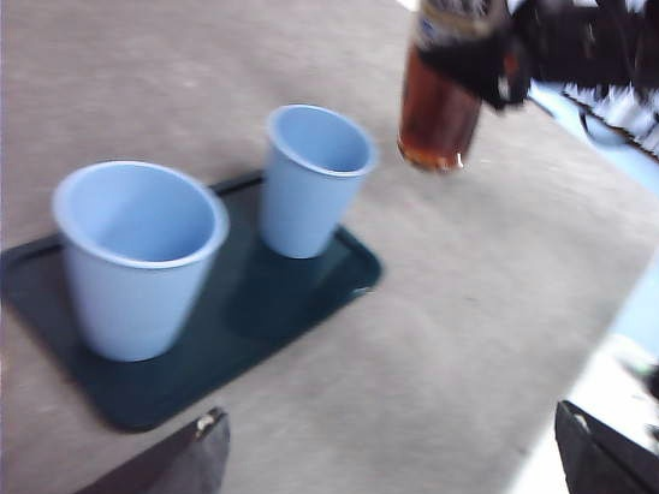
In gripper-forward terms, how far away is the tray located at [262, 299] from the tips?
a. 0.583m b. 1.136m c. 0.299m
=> c.
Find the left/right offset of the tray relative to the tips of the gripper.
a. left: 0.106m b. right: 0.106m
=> a.
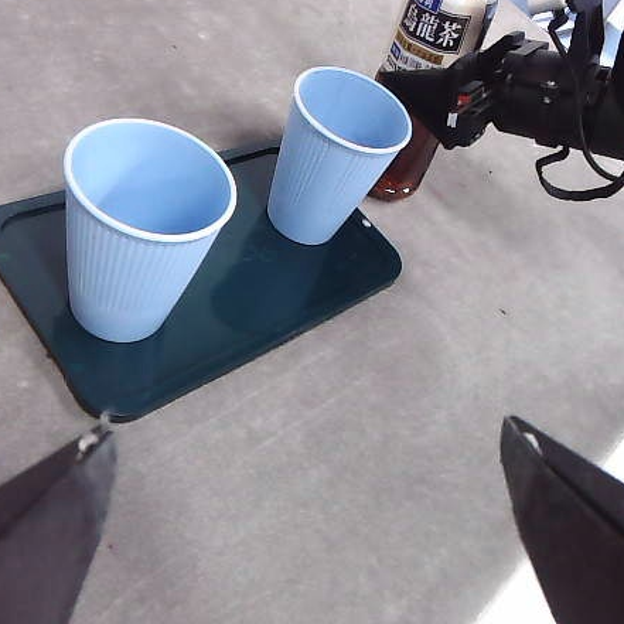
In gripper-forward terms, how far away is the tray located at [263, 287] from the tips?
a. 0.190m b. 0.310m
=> b.
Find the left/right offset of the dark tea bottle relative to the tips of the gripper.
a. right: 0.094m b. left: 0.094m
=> a.
